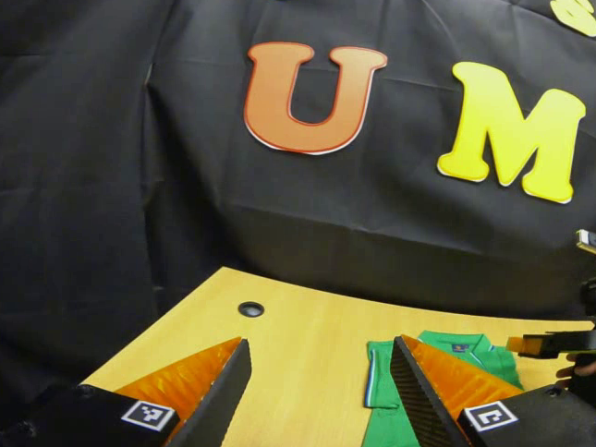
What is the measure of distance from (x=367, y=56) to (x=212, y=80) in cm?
35.0

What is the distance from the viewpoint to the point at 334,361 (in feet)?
1.39

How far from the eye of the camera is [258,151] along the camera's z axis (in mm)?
623

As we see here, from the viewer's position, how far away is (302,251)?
25.53 inches

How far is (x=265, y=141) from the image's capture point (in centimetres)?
61.7

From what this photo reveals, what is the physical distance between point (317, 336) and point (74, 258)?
1.765 ft

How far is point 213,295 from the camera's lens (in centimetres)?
57.3

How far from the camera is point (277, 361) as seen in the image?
1.363 feet

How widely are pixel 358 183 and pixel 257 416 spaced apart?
1.658ft

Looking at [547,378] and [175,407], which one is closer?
[175,407]

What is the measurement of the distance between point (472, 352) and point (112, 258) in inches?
31.03

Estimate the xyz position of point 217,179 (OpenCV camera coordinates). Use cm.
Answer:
(-18.4, -11.2, 64.9)

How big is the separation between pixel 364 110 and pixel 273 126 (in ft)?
0.64

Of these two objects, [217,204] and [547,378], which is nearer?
[547,378]

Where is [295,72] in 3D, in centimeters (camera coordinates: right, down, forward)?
(-1.4, -37.5, 57.3)

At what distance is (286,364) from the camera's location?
41.1cm

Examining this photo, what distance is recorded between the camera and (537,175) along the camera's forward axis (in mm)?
463

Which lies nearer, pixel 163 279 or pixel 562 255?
pixel 562 255

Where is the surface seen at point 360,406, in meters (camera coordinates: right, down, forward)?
(0.079, 0.288, 0.329)

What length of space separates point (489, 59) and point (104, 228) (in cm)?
94.2

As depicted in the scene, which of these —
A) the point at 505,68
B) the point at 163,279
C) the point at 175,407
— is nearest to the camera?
the point at 175,407

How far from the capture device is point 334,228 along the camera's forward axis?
2.020 feet

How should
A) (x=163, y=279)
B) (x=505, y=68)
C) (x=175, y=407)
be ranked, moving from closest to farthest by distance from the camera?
(x=175, y=407)
(x=505, y=68)
(x=163, y=279)
